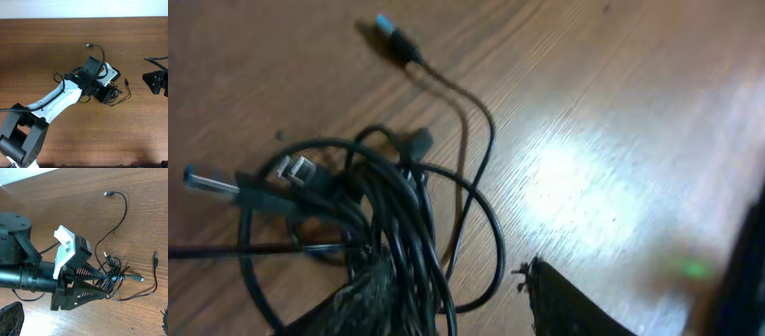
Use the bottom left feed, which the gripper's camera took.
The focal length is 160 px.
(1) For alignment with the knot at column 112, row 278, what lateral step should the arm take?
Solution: right 40 mm
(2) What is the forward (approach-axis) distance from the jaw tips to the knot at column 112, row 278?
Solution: 249 mm
